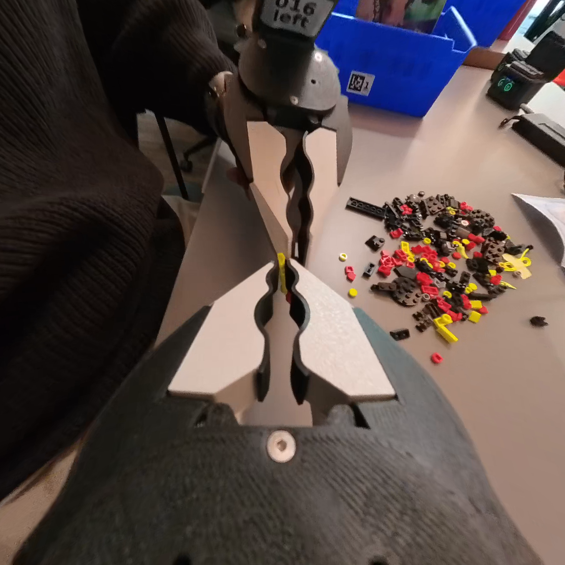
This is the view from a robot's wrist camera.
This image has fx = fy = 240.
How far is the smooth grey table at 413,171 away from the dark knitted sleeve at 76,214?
About 0.398 m.

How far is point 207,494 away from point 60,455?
About 0.219 m.

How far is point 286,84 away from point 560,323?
About 0.343 m.

